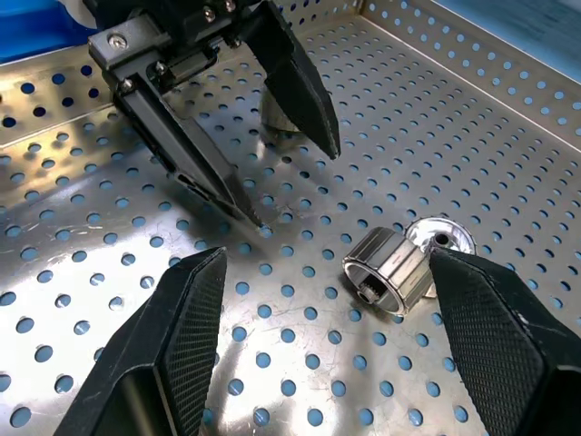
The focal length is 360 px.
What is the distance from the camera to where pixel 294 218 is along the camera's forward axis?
0.19 metres

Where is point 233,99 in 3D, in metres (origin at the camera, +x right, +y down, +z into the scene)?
(-0.036, -0.082, 0.234)

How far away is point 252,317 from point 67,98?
0.521 feet

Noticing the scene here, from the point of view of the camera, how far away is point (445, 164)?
23.7 cm

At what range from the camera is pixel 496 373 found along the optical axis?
7.0cm

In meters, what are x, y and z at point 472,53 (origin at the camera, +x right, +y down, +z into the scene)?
(0.157, -0.145, 0.297)

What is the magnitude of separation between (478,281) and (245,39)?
5.79 inches

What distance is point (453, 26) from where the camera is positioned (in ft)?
0.97

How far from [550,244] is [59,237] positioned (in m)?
0.27

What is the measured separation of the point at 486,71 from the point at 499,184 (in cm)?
12.1

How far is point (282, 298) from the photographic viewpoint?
167 millimetres

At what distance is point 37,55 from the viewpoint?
0.17 meters

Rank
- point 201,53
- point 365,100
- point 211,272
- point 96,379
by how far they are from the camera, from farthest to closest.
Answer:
point 365,100 > point 201,53 > point 211,272 > point 96,379

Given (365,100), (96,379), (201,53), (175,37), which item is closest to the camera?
(96,379)

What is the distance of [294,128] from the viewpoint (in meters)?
0.22

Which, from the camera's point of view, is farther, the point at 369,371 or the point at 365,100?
the point at 365,100

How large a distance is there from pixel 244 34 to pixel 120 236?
0.11 meters

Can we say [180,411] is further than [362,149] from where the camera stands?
No

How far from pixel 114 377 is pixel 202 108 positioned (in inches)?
7.72

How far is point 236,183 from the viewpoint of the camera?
5.45 inches

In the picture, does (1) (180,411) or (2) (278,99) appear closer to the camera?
(1) (180,411)

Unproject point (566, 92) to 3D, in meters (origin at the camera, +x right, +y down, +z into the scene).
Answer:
(0.214, -0.101, 0.269)

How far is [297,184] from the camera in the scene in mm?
205
